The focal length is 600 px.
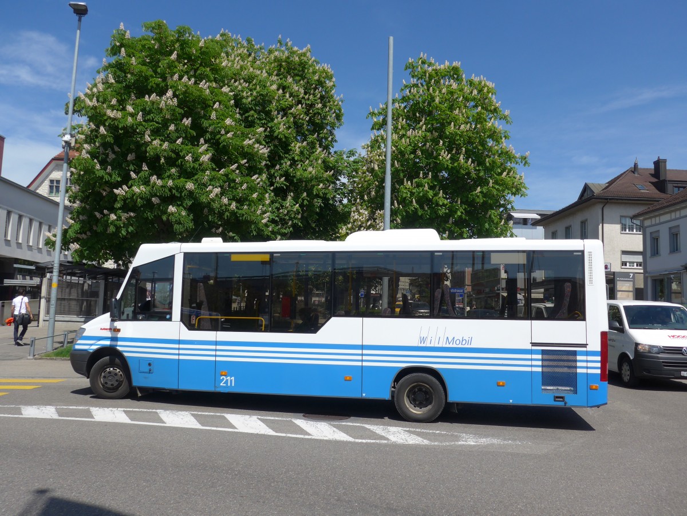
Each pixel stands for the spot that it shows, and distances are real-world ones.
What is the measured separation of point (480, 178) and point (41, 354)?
16.2 meters

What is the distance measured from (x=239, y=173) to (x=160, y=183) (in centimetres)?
358

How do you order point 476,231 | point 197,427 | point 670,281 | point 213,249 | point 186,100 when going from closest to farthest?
1. point 197,427
2. point 213,249
3. point 186,100
4. point 476,231
5. point 670,281

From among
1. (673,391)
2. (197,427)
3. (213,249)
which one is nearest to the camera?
(197,427)

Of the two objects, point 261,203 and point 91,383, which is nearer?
point 91,383

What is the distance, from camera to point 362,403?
35.7 ft

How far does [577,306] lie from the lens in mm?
8727

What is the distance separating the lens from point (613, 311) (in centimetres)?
1440

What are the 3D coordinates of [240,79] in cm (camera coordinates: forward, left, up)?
(2227, 380, 659)

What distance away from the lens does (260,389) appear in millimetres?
9695

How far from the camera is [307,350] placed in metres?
9.52

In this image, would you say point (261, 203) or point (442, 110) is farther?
point (442, 110)

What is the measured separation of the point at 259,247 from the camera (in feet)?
32.9

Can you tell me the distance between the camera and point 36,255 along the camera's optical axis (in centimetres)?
4403

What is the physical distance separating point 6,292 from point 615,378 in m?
37.7

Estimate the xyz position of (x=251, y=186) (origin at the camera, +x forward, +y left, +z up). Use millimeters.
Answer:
(18000, 2761, 2146)

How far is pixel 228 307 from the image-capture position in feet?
32.9

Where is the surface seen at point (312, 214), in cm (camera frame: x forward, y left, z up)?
(2352, 120, 171)

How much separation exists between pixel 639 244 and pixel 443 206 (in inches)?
1092

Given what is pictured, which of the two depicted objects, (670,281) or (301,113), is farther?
(670,281)

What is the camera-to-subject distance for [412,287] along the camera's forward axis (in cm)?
927

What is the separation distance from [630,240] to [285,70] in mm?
30326

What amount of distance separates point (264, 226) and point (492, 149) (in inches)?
389
